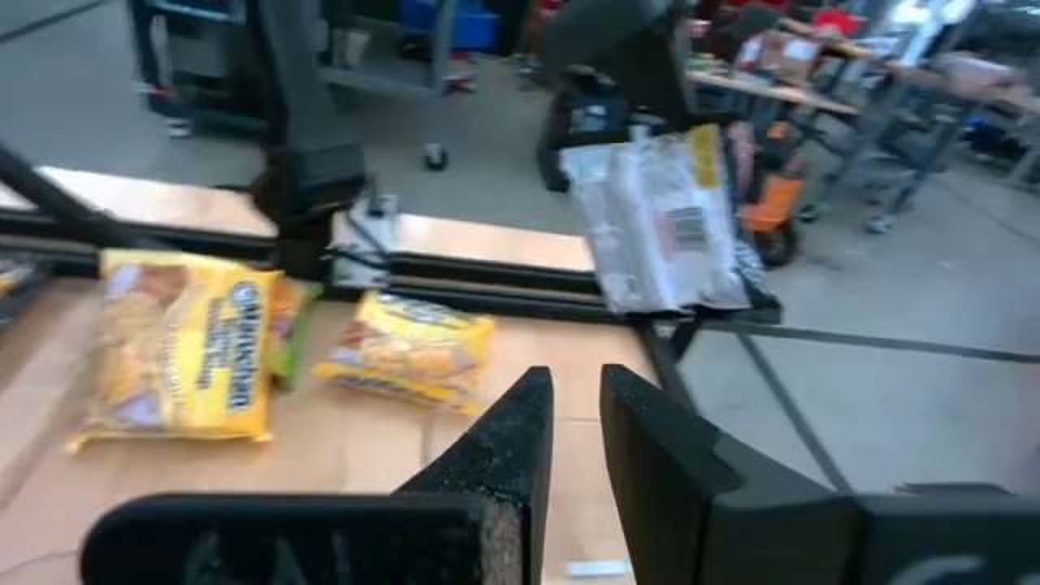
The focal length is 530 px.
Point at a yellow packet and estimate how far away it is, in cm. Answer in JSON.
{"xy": [410, 356], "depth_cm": 43.9}
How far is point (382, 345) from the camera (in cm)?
44.3
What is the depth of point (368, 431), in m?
0.41
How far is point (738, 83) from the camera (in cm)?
281.7
